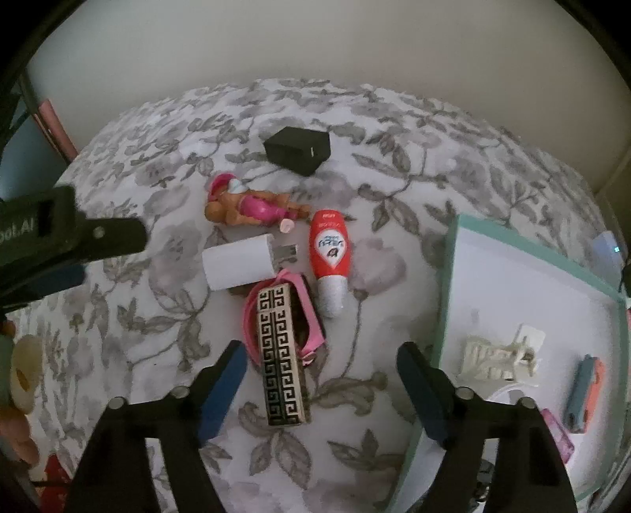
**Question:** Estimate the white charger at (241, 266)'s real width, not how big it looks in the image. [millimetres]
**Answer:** 26 millimetres

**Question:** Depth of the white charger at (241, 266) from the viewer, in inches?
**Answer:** 5 inches

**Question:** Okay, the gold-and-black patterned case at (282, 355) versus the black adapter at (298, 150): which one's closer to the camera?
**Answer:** The gold-and-black patterned case

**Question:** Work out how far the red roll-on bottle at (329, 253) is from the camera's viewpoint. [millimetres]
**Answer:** 158 millimetres

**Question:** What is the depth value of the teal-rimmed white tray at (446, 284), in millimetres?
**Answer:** 141 millimetres

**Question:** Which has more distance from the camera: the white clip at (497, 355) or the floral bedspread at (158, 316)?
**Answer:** The floral bedspread

